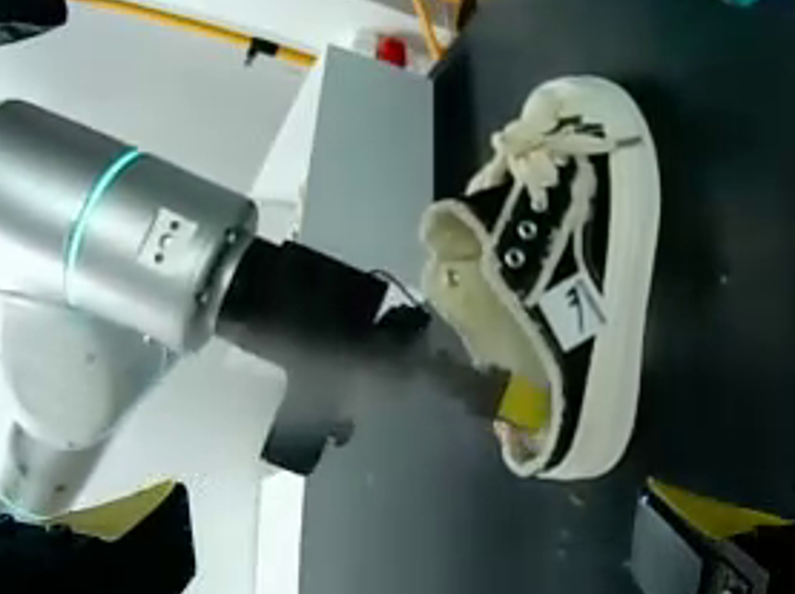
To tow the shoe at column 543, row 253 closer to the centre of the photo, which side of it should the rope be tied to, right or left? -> left
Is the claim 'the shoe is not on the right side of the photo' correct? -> no
